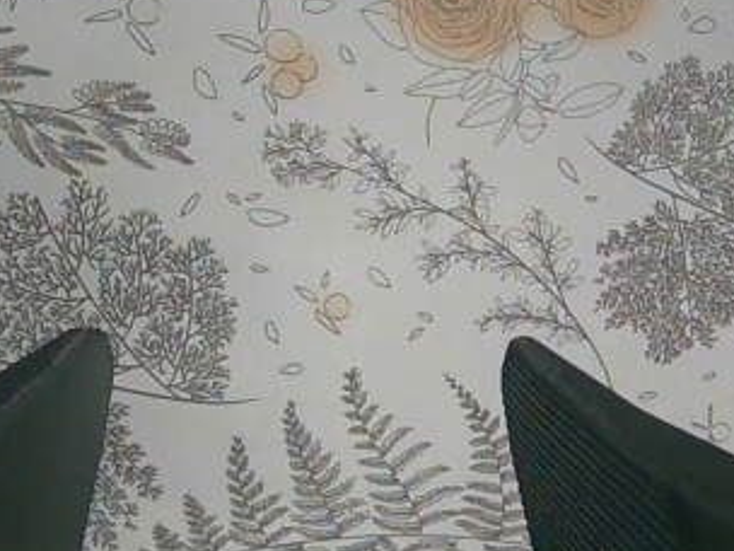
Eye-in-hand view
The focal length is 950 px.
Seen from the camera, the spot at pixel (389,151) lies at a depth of 25.8 cm.
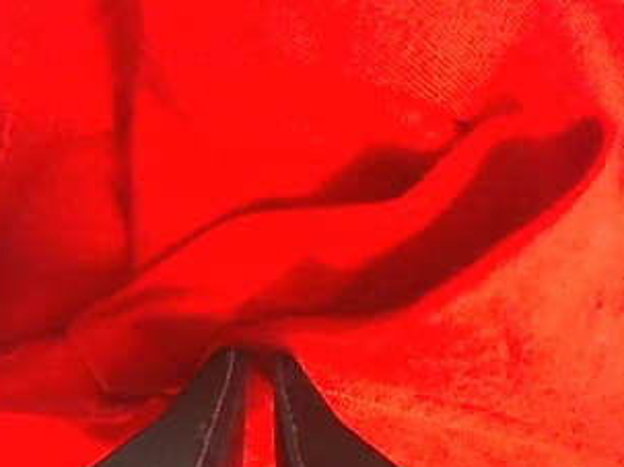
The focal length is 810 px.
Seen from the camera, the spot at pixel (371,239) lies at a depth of 12.7 cm.
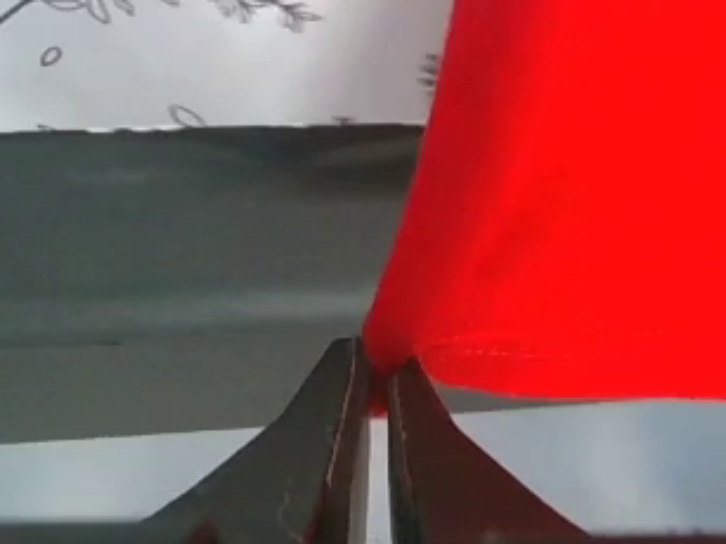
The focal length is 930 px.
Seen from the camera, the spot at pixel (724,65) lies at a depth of 12.8 cm.
